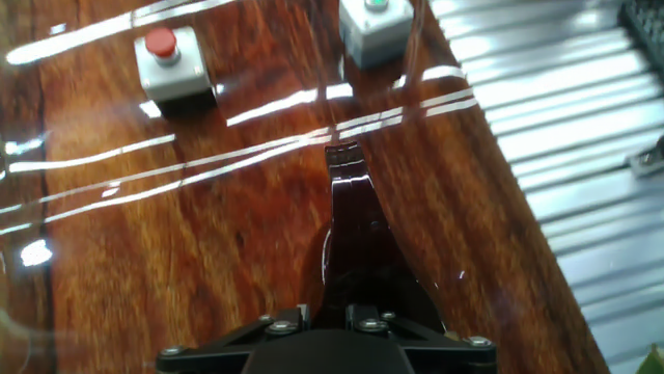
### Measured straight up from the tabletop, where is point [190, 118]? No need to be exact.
It's 0 mm up.

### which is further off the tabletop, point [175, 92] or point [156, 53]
It's point [156, 53].

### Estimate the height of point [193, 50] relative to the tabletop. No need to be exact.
Its height is 68 mm.

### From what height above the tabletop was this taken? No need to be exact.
The camera is at 517 mm.

